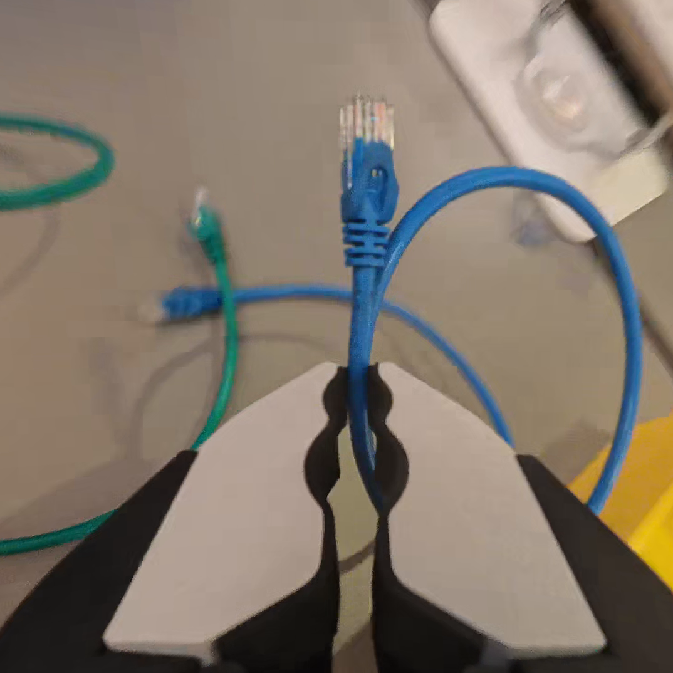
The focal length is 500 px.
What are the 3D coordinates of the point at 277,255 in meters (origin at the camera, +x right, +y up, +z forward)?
(-0.033, 0.044, 0.310)

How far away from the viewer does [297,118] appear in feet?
1.16

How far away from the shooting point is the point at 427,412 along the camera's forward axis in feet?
0.34

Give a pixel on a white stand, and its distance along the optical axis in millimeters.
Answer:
(538, 99), 449 millimeters

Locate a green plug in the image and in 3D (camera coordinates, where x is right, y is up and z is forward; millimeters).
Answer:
(206, 226), at (-67, 55, 283)

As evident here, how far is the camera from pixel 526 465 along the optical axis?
0.291 ft

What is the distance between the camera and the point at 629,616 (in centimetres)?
6.0

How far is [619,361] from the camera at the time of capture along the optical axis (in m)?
0.39

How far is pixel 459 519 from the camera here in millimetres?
77

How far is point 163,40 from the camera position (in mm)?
337

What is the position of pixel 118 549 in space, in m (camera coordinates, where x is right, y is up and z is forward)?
(-0.032, -0.032, 0.073)

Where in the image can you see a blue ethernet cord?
(633, 327)

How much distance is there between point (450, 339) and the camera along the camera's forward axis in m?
0.33
